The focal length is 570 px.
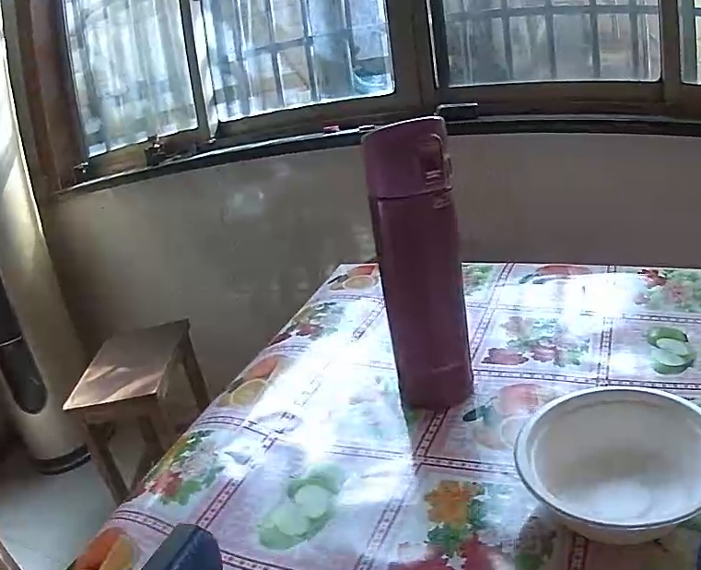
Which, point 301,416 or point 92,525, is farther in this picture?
point 92,525

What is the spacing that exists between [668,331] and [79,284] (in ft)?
6.42

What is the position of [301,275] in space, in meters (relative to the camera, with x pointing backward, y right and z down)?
(-1.571, -0.135, -0.028)

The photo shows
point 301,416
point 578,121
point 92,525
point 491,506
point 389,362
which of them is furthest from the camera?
point 92,525

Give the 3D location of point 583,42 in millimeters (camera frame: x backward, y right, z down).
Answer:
(-1286, 564, -643)

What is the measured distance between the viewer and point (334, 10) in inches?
55.88

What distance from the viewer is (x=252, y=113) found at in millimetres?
1617

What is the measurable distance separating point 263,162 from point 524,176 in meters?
0.68

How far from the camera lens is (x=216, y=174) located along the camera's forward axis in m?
1.56

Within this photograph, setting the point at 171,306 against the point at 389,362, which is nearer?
the point at 389,362

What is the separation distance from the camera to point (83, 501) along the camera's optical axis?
5.220 ft

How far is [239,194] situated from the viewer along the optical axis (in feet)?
5.09

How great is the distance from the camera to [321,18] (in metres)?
1.44

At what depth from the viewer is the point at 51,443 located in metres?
1.75

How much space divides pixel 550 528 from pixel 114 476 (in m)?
1.26

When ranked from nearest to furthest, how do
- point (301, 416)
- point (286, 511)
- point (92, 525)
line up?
1. point (286, 511)
2. point (301, 416)
3. point (92, 525)

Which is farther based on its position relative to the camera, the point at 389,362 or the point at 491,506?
the point at 389,362

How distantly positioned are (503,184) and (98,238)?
1.34m

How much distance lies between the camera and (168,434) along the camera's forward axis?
1240 millimetres

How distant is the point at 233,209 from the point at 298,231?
0.21m

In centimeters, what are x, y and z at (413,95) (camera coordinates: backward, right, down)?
(-139.7, 14.4, -48.6)

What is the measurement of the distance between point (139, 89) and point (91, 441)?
1.12 metres

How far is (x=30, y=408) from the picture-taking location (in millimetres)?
1696
